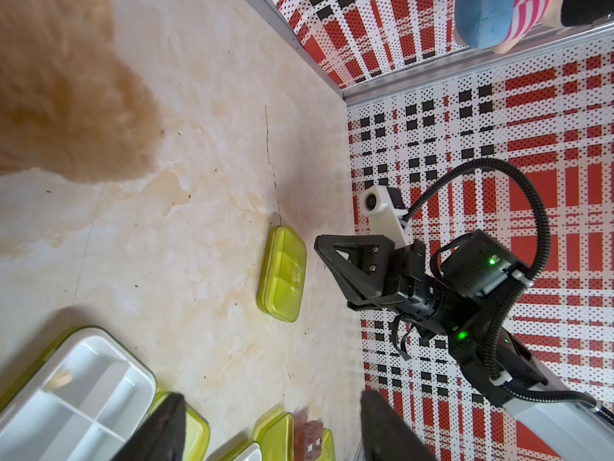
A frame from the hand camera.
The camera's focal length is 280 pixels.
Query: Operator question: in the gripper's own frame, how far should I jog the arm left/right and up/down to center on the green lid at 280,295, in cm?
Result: right: 1.1 and down: 9.7
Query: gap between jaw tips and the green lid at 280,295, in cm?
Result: 21.4
